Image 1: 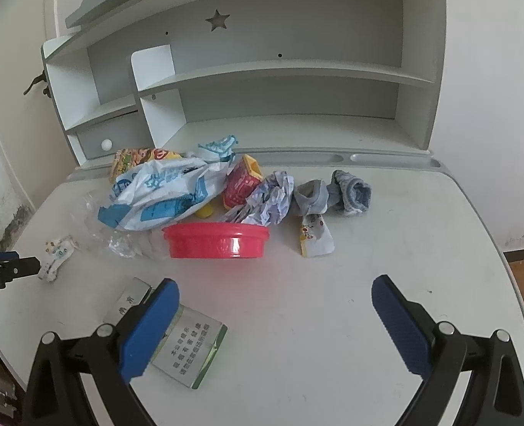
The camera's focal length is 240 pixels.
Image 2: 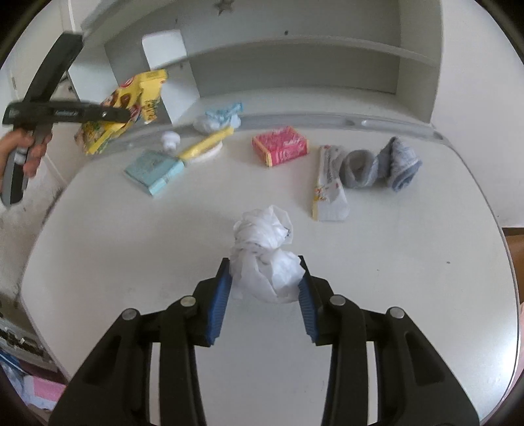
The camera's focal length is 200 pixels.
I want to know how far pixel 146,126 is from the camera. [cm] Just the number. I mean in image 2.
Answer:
37.2
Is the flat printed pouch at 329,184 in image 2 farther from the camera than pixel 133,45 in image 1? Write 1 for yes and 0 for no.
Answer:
0
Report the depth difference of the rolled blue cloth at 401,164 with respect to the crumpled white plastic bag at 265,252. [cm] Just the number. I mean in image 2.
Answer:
3.8
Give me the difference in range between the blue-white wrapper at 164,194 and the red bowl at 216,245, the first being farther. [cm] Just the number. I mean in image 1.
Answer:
4.4
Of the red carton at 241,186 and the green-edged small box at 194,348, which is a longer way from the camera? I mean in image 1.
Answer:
red carton
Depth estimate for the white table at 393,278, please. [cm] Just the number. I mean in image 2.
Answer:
12.3
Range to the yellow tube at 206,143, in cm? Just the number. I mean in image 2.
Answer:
23.5
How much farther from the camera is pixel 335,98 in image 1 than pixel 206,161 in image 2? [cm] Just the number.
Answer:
19.5
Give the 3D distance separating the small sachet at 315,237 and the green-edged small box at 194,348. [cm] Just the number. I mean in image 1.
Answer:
13.7
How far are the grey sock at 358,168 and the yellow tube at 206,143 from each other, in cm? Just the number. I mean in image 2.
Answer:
17.7
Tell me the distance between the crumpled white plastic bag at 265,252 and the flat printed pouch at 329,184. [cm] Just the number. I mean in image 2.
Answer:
10.0
